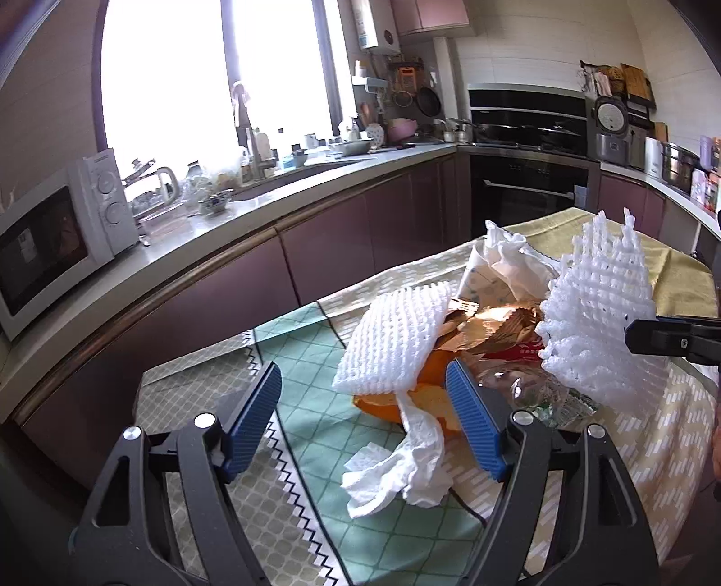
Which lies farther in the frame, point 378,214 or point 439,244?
point 439,244

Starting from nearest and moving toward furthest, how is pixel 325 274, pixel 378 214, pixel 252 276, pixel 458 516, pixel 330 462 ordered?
pixel 458 516 < pixel 330 462 < pixel 252 276 < pixel 325 274 < pixel 378 214

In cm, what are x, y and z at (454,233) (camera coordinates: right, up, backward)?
(56.0, 35.8, -163.7)

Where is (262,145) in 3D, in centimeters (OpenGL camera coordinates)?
(-43.0, 61.7, -101.1)

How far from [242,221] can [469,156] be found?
1483 millimetres

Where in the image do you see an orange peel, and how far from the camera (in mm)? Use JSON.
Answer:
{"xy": [423, 396], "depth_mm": 180}

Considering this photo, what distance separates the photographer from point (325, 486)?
5.94 inches

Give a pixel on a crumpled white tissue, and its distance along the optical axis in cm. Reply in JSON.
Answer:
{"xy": [395, 464], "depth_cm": 13.5}

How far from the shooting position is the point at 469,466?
0.149 metres

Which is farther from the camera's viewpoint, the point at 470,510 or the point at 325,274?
the point at 325,274

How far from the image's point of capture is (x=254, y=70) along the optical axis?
1015 mm

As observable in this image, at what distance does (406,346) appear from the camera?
0.178 metres

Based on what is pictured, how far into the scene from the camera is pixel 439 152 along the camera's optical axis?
1266 mm

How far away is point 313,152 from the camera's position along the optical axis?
127.8 cm

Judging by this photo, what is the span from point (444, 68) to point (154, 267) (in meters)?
2.281

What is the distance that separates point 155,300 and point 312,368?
0.344 m

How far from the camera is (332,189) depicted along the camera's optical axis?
0.704m

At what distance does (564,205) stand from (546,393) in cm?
164.2

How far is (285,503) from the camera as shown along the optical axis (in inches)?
5.49
